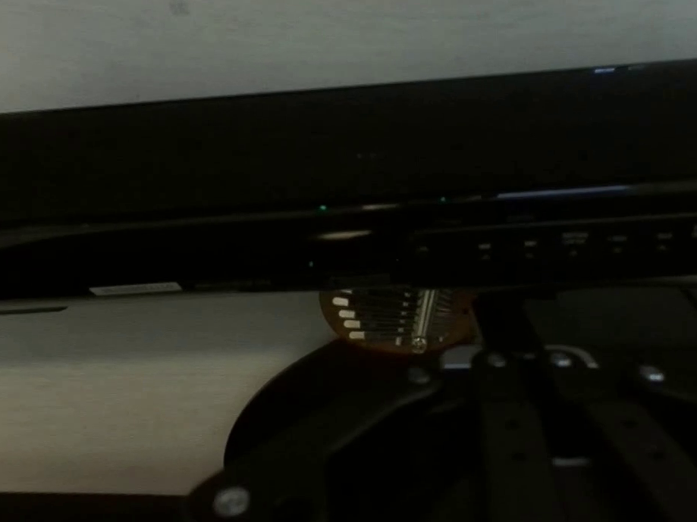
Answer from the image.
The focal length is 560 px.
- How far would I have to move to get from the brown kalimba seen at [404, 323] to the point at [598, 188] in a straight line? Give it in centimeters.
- 10.1 cm
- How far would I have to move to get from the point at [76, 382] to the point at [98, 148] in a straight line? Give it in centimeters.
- 16.3 cm
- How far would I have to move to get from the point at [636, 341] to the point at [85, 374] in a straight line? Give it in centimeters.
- 28.1 cm
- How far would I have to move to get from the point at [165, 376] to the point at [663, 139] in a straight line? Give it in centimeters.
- 25.4 cm
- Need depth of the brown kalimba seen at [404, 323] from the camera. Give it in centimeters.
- 22.8 cm
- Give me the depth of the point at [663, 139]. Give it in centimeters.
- 15.8 cm
